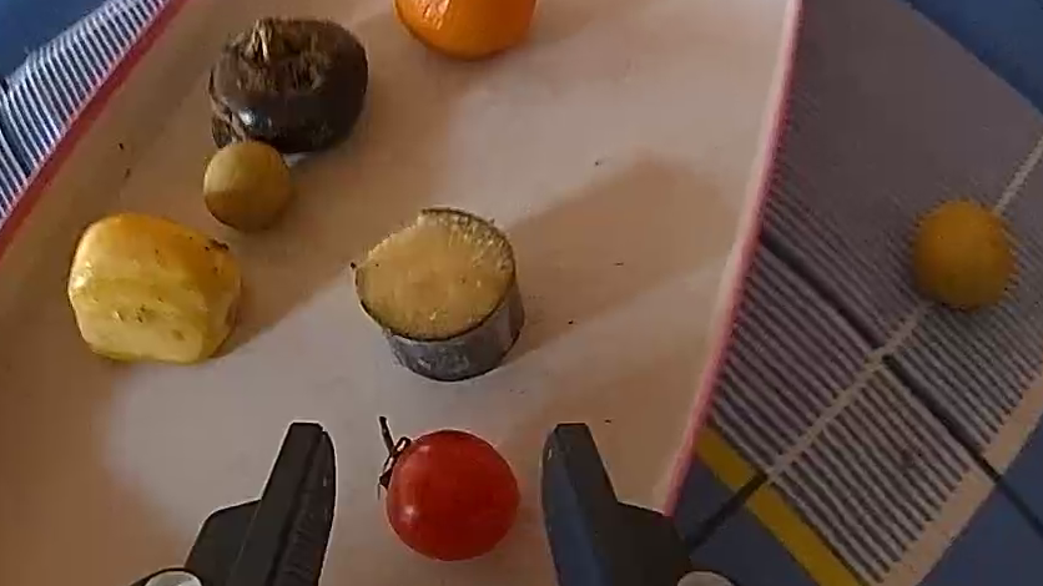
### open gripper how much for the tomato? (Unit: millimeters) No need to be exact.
Approx. 26 mm.

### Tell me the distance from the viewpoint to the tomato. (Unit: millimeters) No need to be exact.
Approx. 142 mm.

